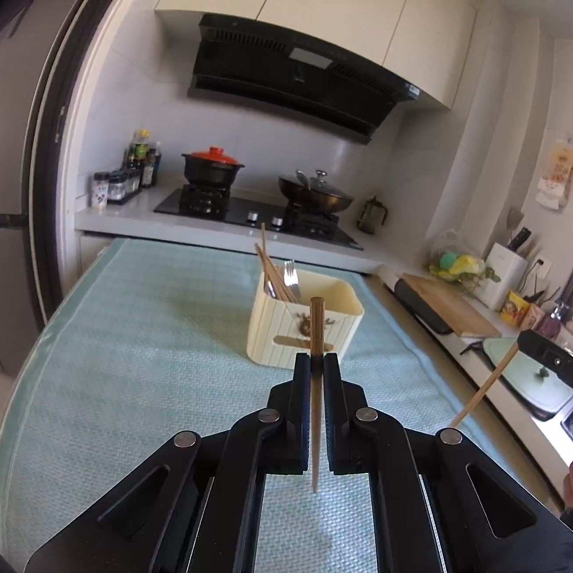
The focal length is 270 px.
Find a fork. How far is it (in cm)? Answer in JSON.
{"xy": [290, 273], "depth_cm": 47.6}
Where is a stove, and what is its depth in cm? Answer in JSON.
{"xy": [211, 203], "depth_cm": 88.5}
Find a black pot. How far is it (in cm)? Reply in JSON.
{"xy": [202, 172], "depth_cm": 81.6}
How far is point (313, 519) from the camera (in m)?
0.217
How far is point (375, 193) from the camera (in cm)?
138.2
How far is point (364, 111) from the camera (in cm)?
100.6
